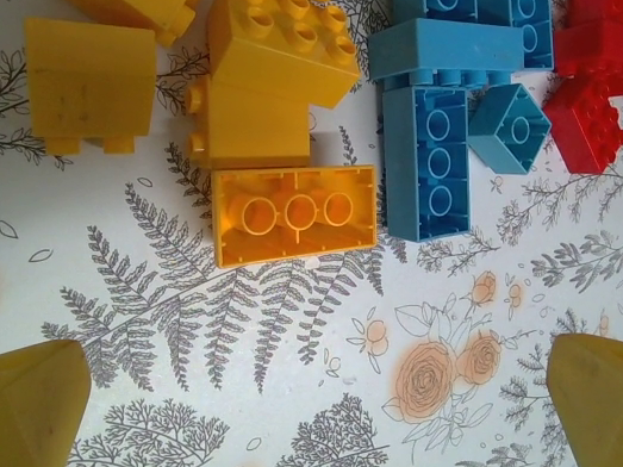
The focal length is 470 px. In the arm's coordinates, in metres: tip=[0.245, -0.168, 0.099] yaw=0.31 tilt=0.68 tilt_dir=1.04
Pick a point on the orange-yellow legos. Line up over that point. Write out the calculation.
Orange-yellow legos: at (293, 213)
Going straight down, the gripper lands at: (193, 279)
Offset right in the picture ≈ 0.031 m
Offset up in the picture ≈ 0.024 m
Picture right, in the arm's axes = (cos(yaw), sin(yaw)) = (cos(0.31), sin(0.31)) = (0.952, 0.305)
Picture up, in the arm's axes = (-sin(yaw), cos(yaw)) = (-0.305, 0.952)
Move = offset right × picture right + offset up × picture up = 0.031 × (0.952, 0.305) + 0.024 × (-0.305, 0.952) = (0.022, 0.032) m
New position = tip + move = (0.245, -0.168) + (0.022, 0.032) = (0.267, -0.136) m
Distance to move = √(0.022² + 0.032²) = 0.039 m
Already lined up (within 0.02 m)? 0.039 ≥ 0.02, so no
